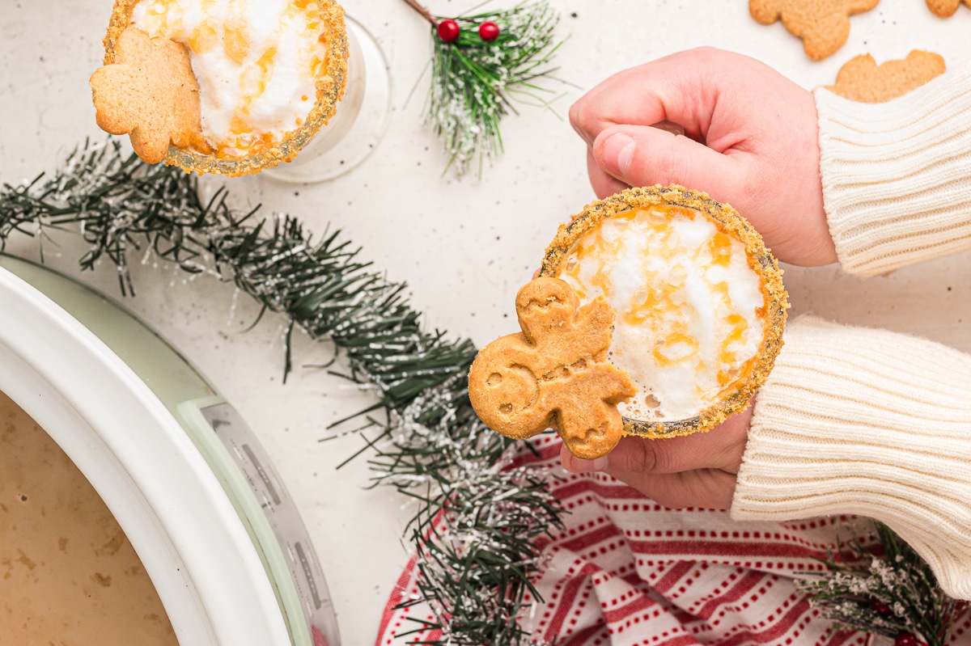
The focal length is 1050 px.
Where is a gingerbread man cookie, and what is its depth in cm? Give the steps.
Location: (553, 373)
Edges: (531, 281), (578, 456)
Apparent size = sqrt((578 - 531)**2 + (456 - 281)**2) = 181 px
Physical size ~ 5.8 cm
Distance = focal length * physical size / apparent size = 1050 * 5.8 / 181 = 33.6 cm
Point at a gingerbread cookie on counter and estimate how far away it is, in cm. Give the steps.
Location: (885, 77)
Edges: (826, 88), (945, 65)
Apparent size = sqrt((945 - 826)**2 + (88 - 65)**2) = 121 px
Physical size ~ 5.5 cm
Distance = focal length * physical size / apparent size = 1050 * 5.5 / 121 = 47.7 cm
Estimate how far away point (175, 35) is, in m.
0.392
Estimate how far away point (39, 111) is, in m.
0.503
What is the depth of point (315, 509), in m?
0.504
